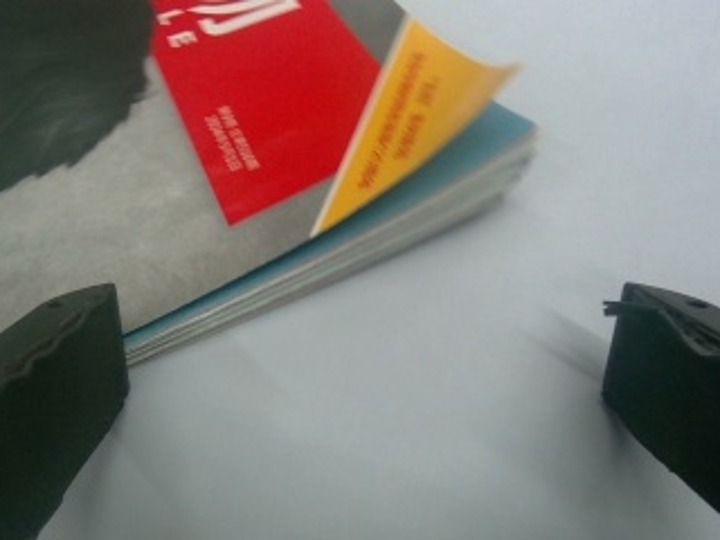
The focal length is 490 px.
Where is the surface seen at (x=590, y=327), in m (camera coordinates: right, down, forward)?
(0.051, 0.013, 0.112)

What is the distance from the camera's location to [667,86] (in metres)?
0.14

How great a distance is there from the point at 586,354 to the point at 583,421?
1.5 cm

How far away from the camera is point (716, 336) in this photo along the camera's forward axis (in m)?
0.07

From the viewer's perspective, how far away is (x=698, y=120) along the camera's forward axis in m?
0.14

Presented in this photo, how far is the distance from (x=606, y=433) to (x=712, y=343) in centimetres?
3.5

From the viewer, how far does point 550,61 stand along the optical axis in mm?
142

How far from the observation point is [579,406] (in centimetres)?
10.5

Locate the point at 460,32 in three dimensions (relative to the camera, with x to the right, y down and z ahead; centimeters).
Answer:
(2.9, -7.0, 14.5)

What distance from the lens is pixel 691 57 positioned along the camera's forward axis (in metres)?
0.14

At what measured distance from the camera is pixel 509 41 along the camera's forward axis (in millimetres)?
144

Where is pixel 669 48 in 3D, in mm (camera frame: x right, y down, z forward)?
(88, -63, 146)

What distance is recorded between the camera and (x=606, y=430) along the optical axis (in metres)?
0.10

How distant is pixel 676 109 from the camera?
0.14 m

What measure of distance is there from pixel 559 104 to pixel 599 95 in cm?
1.2
